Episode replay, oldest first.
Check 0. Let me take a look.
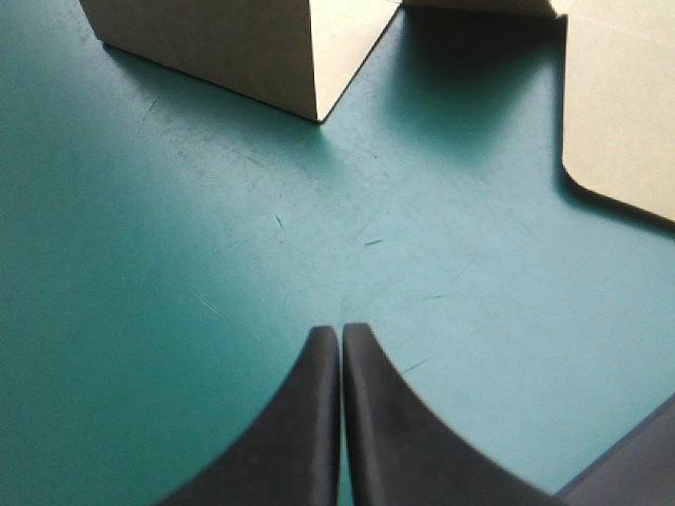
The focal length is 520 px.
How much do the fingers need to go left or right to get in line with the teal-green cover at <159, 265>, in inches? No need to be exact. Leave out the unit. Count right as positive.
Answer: -4
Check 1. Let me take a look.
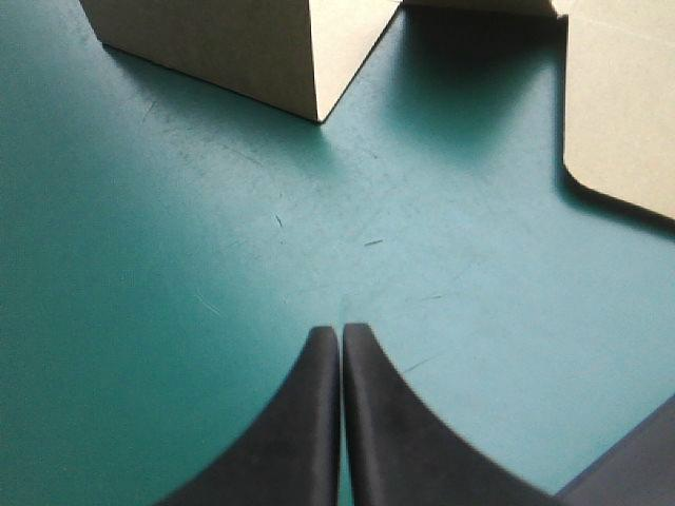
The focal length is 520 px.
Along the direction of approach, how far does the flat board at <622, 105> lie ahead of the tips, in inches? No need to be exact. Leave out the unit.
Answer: 7
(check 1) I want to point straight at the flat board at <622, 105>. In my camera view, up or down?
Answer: up
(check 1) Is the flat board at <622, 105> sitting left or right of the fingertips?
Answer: right
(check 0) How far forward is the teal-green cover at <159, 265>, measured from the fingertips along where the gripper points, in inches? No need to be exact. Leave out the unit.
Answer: 6
